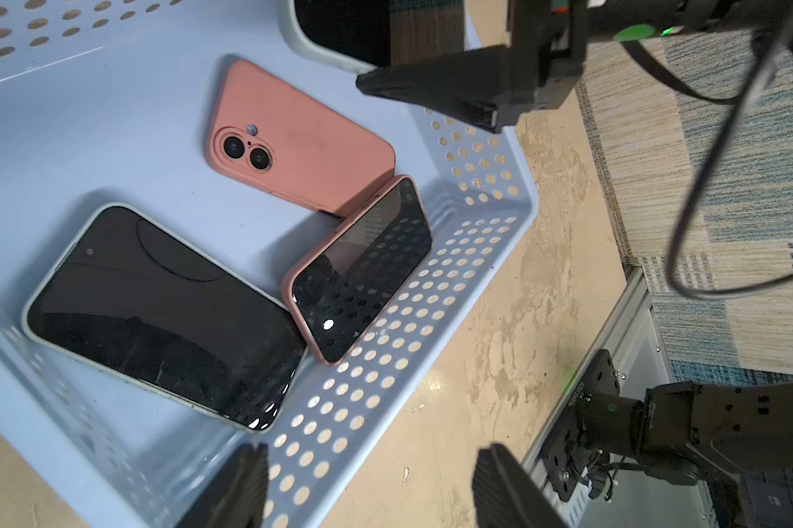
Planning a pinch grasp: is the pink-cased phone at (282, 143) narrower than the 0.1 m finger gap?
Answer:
yes
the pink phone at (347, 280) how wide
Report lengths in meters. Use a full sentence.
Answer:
Measured across, the pink phone at (347, 280) comes to 0.067 m.
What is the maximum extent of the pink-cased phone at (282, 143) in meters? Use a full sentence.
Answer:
Taking its longest dimension, the pink-cased phone at (282, 143) measures about 0.124 m.
